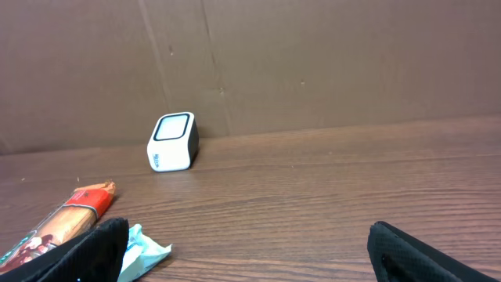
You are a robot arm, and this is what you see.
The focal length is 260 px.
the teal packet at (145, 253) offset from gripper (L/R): 12.4 centimeters to the left
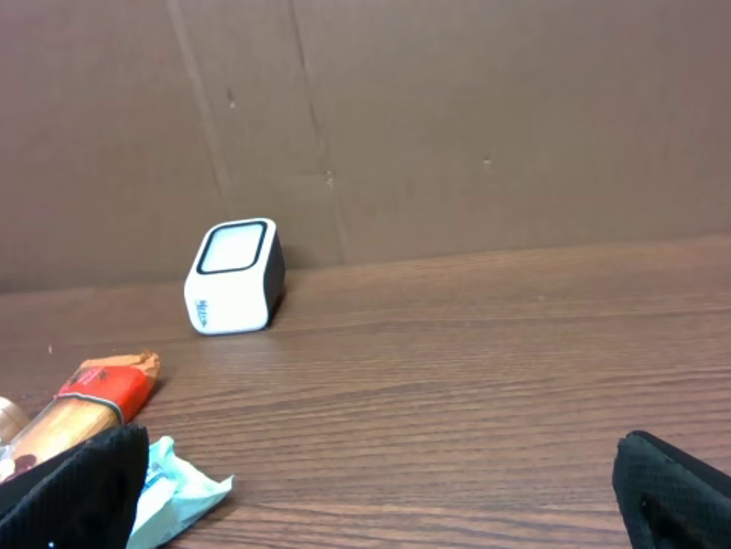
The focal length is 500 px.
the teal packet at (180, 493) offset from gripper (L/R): 12.4 centimeters to the left
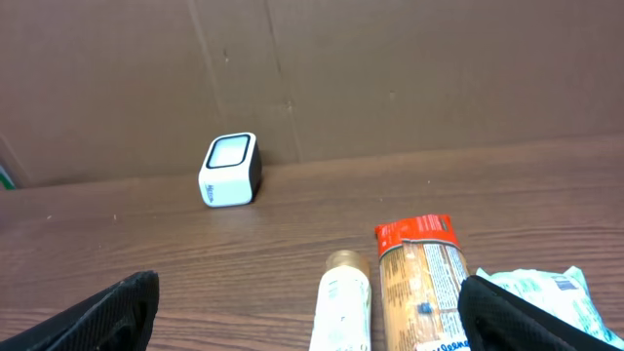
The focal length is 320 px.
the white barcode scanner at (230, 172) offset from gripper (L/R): 13.3 centimeters to the left
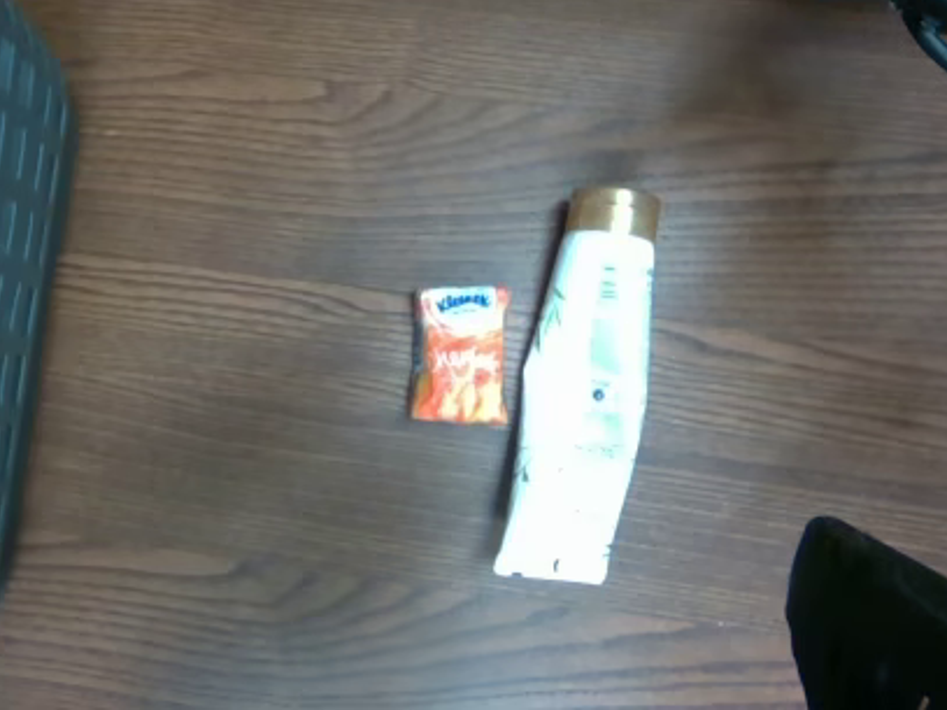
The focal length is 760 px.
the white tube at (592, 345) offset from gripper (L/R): 11.2 centimeters to the right
